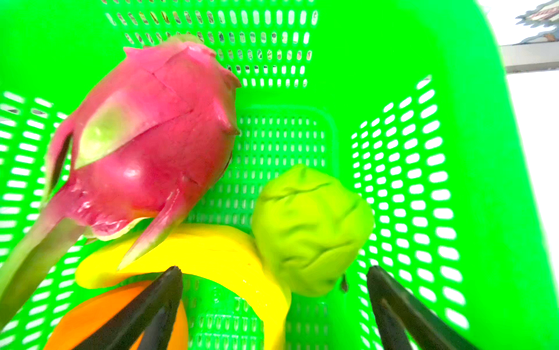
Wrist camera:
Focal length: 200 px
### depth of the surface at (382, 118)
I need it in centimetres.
Approximately 12.0cm.

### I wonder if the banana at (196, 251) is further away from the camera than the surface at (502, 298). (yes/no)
Yes

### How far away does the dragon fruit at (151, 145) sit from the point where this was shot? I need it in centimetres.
Roughly 9.5cm.

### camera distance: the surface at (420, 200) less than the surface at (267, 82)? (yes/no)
Yes

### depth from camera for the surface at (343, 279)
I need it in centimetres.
Maybe 14.3cm.

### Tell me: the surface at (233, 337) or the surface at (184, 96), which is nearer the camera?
That would be the surface at (184, 96).

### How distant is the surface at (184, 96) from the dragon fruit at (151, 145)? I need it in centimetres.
Estimated: 2.8cm.

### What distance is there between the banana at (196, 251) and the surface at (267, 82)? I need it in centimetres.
Around 13.0cm, point to point.

